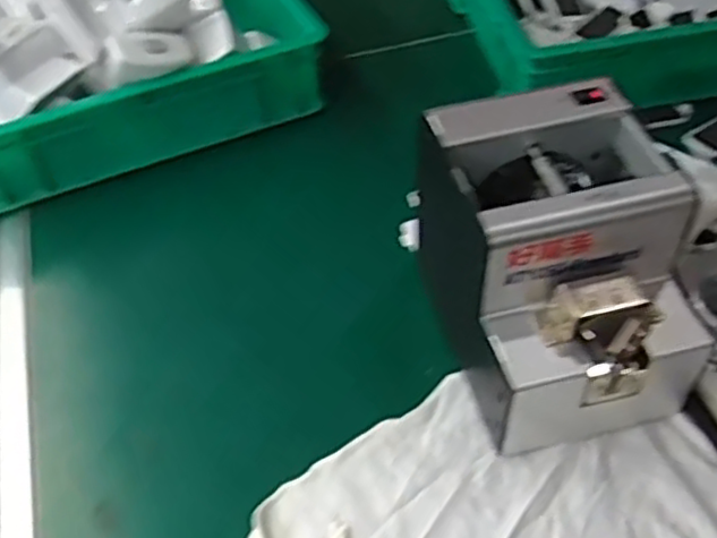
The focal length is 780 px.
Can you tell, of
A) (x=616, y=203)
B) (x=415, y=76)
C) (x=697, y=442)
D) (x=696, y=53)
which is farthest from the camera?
(x=415, y=76)

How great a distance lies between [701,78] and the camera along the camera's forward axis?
0.72 metres

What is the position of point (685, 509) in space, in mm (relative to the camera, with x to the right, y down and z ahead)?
(196, 144, 462)

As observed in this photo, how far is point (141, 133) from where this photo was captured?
0.67 metres

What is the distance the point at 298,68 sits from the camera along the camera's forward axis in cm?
68.0

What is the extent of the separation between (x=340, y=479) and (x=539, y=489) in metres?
0.12

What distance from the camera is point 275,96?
2.261 ft

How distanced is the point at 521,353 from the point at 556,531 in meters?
0.11

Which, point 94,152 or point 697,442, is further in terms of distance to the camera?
point 94,152

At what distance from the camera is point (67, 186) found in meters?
0.67

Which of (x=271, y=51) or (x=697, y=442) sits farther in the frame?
(x=271, y=51)

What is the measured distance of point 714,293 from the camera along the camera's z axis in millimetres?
540

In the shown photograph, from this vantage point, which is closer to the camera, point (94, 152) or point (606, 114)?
point (606, 114)

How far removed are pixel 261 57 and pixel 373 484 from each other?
368mm

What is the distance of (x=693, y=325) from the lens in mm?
461

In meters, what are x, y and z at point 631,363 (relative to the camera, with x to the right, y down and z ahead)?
(0.158, 0.055, 0.454)

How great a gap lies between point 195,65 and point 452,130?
270 mm

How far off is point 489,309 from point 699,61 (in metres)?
0.38

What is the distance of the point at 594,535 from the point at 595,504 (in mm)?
19

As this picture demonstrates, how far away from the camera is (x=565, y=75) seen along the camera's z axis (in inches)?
26.51

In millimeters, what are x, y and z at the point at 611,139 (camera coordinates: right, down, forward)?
(160, -81, 506)

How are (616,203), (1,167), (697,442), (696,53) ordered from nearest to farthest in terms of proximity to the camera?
(616,203), (697,442), (1,167), (696,53)

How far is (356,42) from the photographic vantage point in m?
0.93
